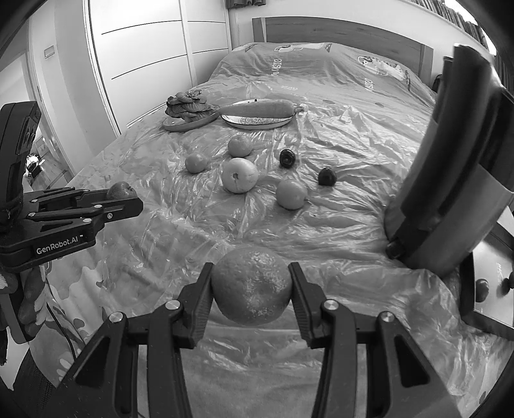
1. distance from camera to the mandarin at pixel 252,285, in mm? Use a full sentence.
The mandarin at pixel 252,285 lies at roughly 90 millimetres from the camera.
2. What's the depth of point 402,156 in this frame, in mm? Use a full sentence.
Point 402,156 lies at roughly 273 millimetres from the camera.
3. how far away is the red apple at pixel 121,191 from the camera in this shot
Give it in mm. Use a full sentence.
In this image, the depth of the red apple at pixel 121,191 is roughly 156 millimetres.
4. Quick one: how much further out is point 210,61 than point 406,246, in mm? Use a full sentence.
Compared with point 406,246, point 210,61 is farther from the lens by 1058 millimetres.
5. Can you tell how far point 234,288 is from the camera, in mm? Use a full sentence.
The depth of point 234,288 is 90 millimetres.
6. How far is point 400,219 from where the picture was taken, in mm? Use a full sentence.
In this image, the depth of point 400,219 is roughly 189 millimetres.
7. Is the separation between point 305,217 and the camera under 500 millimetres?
yes
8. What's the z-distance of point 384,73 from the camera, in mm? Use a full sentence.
The range from the camera to point 384,73 is 728 millimetres.
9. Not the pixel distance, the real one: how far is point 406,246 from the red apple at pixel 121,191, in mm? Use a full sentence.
The straight-line distance between point 406,246 and the red apple at pixel 121,191 is 307 millimetres.
